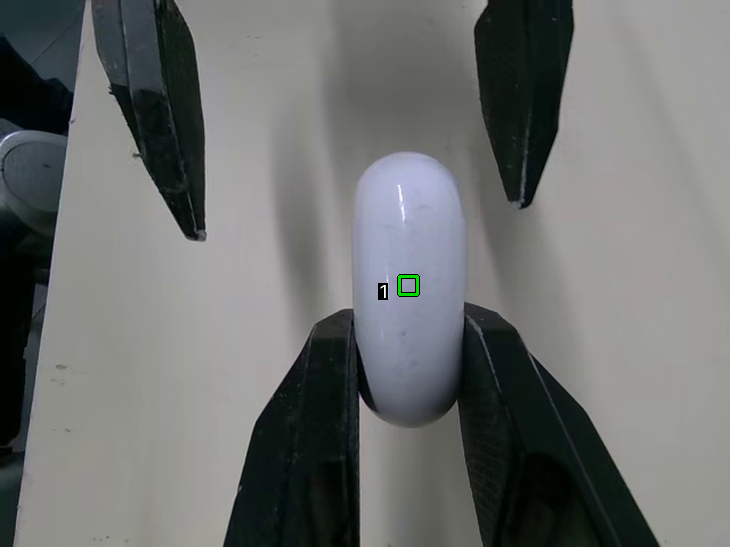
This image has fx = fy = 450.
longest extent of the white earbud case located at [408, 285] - 0.049m
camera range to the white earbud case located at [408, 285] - 0.073m
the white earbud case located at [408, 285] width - 0.020m
